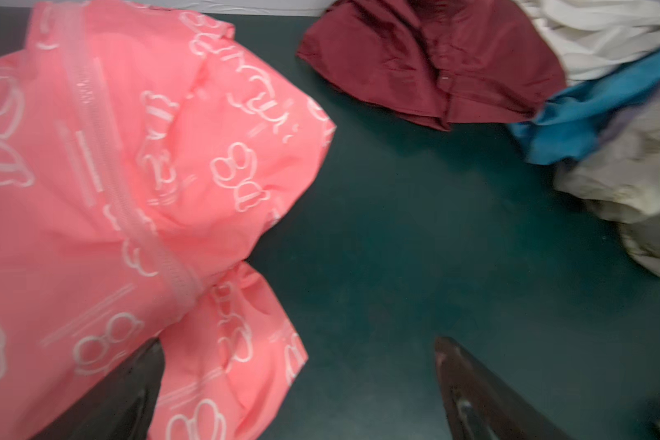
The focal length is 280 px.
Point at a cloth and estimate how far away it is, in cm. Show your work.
Position in the image: (430, 47)
Endpoints: (316, 21), (565, 83)
Span in pixels = sqrt((565 - 316)**2 + (83 - 21)**2) = 257 px
Actual span ~ 34.1 cm
Depth = focal length * actual span / span in pixels = 280 * 34.1 / 257 = 37.2 cm
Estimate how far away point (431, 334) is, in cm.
27.5
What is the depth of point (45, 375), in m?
0.148
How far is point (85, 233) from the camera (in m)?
0.189
